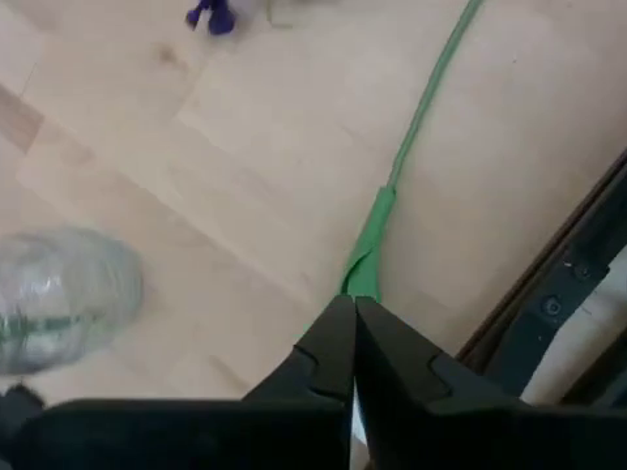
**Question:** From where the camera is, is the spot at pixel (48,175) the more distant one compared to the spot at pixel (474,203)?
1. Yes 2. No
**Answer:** 1.

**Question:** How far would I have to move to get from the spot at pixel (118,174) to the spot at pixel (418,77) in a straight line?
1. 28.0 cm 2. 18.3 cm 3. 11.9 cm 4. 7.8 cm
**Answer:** 2.

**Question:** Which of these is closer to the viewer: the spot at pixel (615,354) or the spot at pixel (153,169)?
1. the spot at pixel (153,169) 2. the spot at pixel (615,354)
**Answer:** 2.

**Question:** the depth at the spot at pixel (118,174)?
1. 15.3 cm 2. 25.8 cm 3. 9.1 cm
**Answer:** 2.

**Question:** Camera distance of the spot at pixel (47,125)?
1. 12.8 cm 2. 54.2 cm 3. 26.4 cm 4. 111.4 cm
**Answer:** 3.

